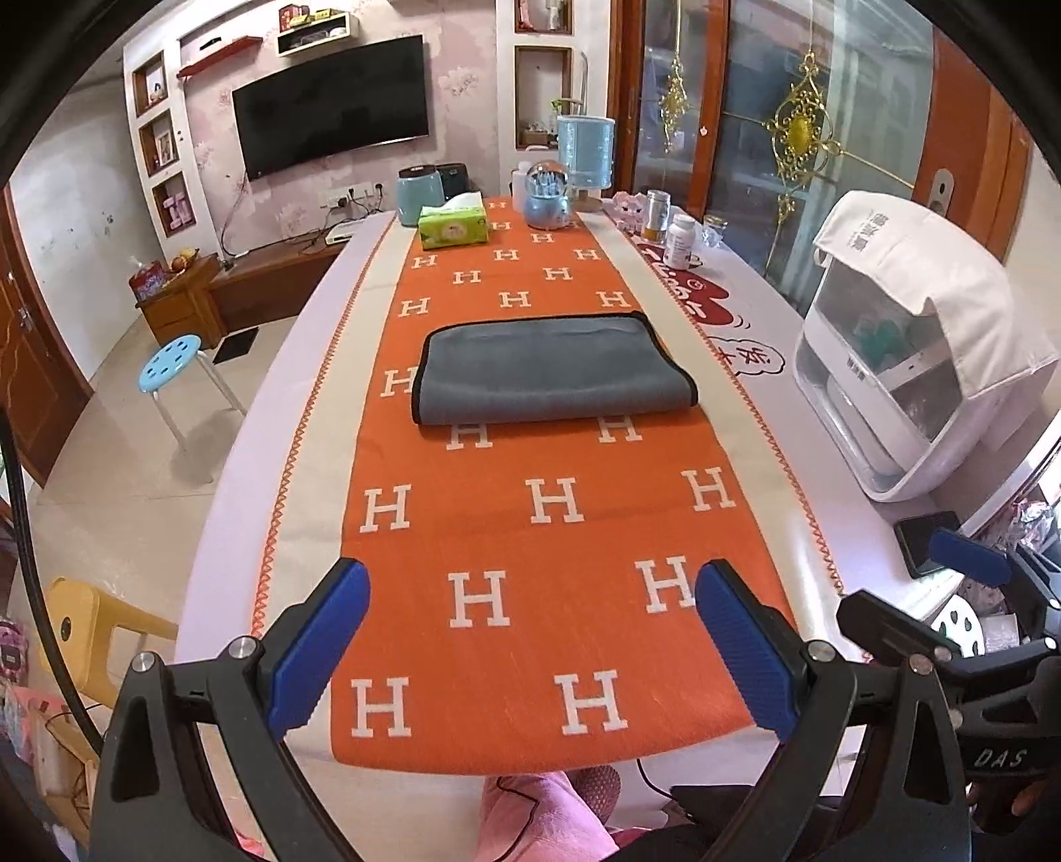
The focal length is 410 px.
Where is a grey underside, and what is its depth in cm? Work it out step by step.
Location: (539, 369)
Edge pixels: (422, 376), (668, 362)
Apparent size = sqrt((668 - 422)^2 + (376 - 362)^2) = 246 px
Actual size ≈ 28.4 cm
Depth = focal length * actual size / apparent size = 410 * 28.4 / 246 = 47.3 cm
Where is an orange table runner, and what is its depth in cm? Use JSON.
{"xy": [532, 632], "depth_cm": 28.0}
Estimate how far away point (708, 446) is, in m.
0.396
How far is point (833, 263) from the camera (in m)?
0.345
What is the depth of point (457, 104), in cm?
156.2
